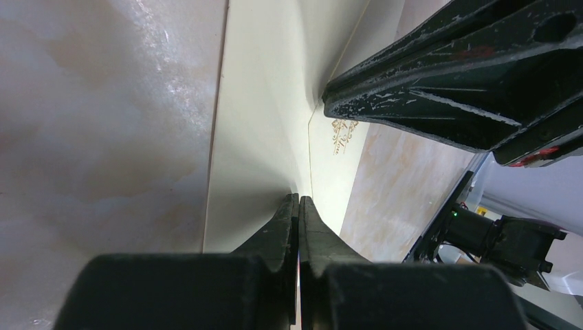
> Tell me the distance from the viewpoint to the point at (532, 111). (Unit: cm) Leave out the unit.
11.4
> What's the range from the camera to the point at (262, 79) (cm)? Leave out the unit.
11.0
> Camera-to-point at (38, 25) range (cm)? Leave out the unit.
6.1
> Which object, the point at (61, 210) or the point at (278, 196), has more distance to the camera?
point at (278, 196)
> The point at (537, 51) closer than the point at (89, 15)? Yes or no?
No
